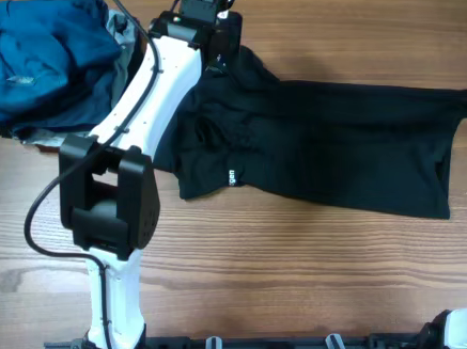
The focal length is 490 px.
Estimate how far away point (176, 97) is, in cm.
59.0
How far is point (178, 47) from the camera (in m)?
0.592
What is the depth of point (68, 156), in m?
0.494
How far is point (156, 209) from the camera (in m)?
0.562
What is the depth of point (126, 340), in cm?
65.7
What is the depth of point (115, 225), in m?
0.525
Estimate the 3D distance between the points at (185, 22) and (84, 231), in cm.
28.4
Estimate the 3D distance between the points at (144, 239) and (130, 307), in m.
0.147
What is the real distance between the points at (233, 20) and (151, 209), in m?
0.382
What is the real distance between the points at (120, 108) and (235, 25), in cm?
32.2
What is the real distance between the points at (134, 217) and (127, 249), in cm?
4.8
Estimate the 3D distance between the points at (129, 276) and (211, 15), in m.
0.360
